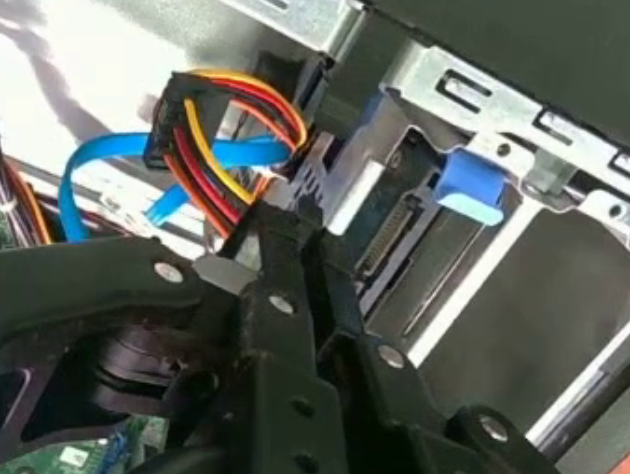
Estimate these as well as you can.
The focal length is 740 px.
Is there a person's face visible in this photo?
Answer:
No, there isn't.
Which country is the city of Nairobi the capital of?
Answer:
Kenya
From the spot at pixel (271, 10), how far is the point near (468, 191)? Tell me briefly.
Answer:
I'd say 6.7 centimetres.
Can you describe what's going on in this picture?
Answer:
A black mechanical gripper is reaching into what looks like the open metal case of a computer. Its jaws are close to a bundle of colourful wires and a metal bracket, with part of a circuit board visible near the bottom.
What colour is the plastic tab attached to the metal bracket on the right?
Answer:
Blue
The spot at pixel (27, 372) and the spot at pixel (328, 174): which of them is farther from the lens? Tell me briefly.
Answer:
The spot at pixel (328, 174) sits farther back.
